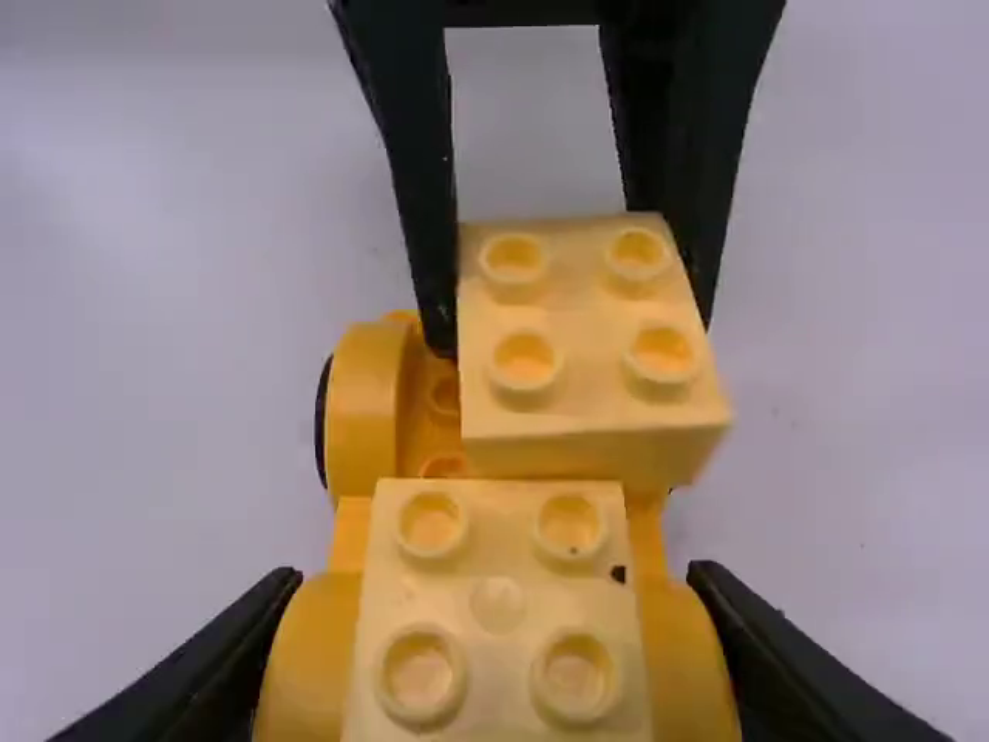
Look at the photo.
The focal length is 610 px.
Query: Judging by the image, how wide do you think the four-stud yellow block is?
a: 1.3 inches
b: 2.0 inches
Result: a
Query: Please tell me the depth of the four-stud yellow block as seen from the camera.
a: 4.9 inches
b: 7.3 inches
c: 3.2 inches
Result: c
